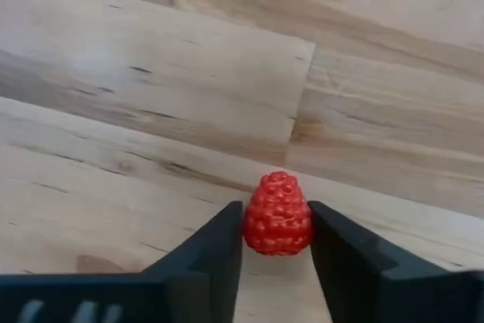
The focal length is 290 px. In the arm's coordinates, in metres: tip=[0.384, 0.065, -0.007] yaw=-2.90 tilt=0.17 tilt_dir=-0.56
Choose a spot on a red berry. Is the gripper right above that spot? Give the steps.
Red berry: pixel (276, 214)
Spot straight below the gripper: (280, 212)
Offset right in the picture: about -0.001 m
Offset up in the picture: about 0.008 m
Picture right, in the arm's axes = (cos(yaw), sin(yaw)) = (cos(-2.90), sin(-2.90)) = (-0.971, -0.239)
Picture up, in the arm's axes = (-sin(yaw), cos(yaw)) = (0.239, -0.971)
Move = offset right * picture right + offset up * picture up = -0.001 * (-0.971, -0.239) + 0.008 * (0.239, -0.971) = (0.003, -0.008) m
New position = tip + move = (0.384, 0.065) + (0.003, -0.008) = (0.387, 0.057) m
Length of the move = sqrt(0.003^2 + (-0.008)^2) = 0.009 m
Lined up (within 0.02 m)? 0.009 < 0.02, so yes
